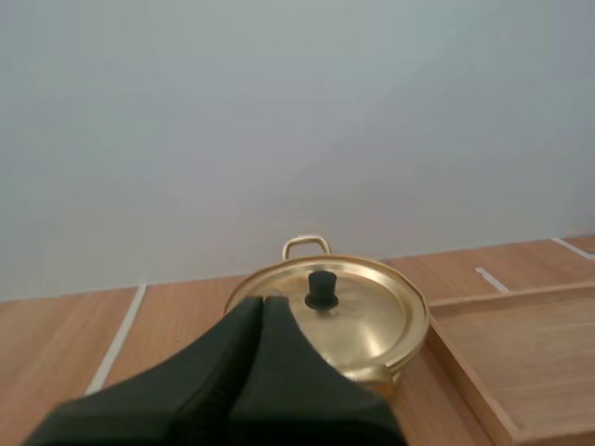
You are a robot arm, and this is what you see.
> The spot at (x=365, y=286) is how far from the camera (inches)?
12.3
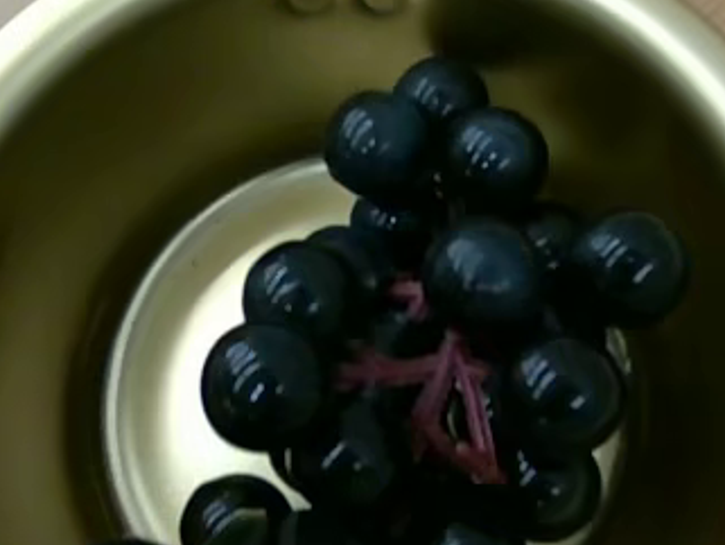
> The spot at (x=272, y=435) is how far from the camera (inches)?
4.9
